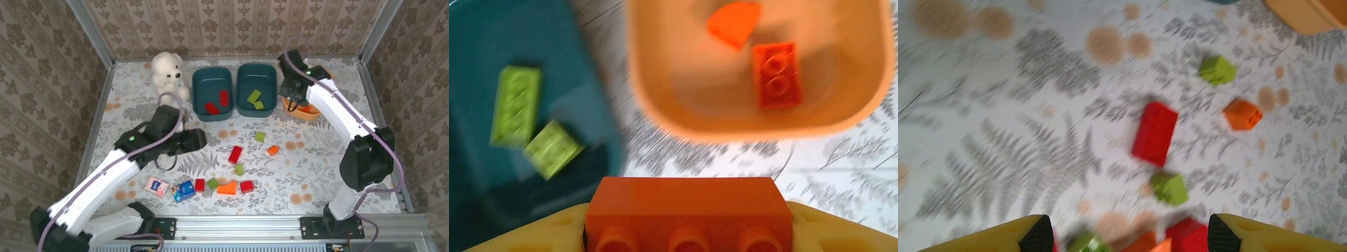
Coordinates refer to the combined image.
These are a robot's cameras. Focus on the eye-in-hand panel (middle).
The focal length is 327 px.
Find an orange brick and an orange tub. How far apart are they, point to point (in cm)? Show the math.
Orange brick: pixel (688, 218), depth ≈ 6.7 cm
Orange tub: pixel (654, 22), depth ≈ 27.1 cm
Gap in the image plane ≈ 9.0 cm
Depth gap = 27.1 − 6.7 = 20.4 cm
Distance = √(gap in the image plane² + depth gap²) = √(9.0² + 20.4²) = 22.3 cm
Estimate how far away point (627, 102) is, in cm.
27.8
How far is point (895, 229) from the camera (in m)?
0.24
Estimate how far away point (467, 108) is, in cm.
29.1
